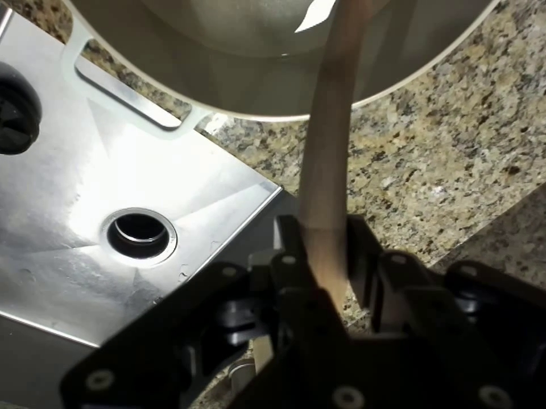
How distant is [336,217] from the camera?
0.522 ft

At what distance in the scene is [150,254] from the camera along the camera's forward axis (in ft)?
2.127

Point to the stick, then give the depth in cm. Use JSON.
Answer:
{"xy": [330, 142], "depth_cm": 17.1}

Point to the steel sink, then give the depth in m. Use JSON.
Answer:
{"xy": [69, 176], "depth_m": 0.541}

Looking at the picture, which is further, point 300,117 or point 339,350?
point 300,117

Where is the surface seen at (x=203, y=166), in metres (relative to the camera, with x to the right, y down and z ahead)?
(-0.095, -0.051, 0.561)

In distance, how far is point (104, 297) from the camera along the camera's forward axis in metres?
0.686

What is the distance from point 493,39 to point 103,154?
0.443 meters

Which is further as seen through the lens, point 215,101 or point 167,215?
point 167,215

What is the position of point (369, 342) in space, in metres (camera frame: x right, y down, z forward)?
(0.022, 0.031, 0.096)

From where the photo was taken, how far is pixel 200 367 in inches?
4.14

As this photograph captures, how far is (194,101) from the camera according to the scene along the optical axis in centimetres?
23.2

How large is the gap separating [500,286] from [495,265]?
1.205 ft

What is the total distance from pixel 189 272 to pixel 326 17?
1.574ft

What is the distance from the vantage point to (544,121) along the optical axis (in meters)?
0.402

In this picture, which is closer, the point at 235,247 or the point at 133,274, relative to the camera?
the point at 235,247

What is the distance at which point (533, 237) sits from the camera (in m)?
0.428

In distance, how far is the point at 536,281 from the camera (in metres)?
0.405

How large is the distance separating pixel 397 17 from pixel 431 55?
5.7 centimetres
